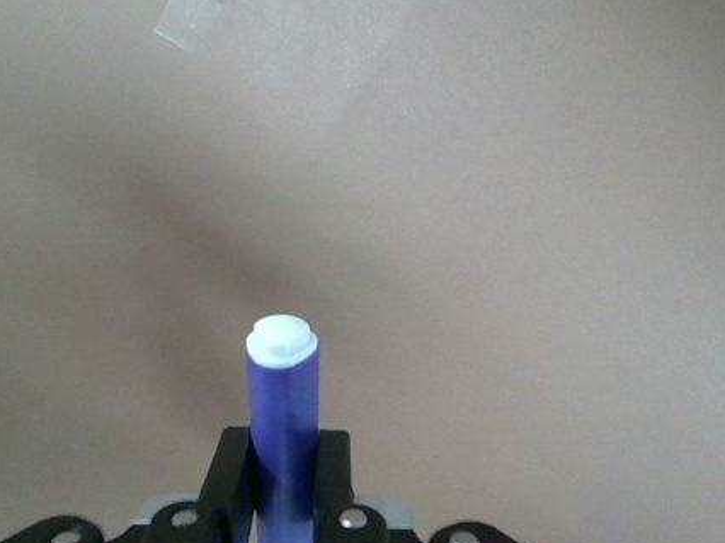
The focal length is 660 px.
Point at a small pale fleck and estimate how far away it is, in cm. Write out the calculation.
Location: (186, 12)
Edges: (166, 5), (212, 28)
Apparent size = sqrt((212 - 166)^2 + (28 - 5)^2) = 51 px
True size: about 2.5 cm
Distance = focal length * true size / apparent size = 660 * 2.5 / 51 = 32.4 cm
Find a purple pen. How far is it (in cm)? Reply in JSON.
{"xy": [283, 443], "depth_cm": 14.4}
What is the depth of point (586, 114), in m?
0.368
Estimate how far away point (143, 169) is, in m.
0.353
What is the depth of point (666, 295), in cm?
40.1
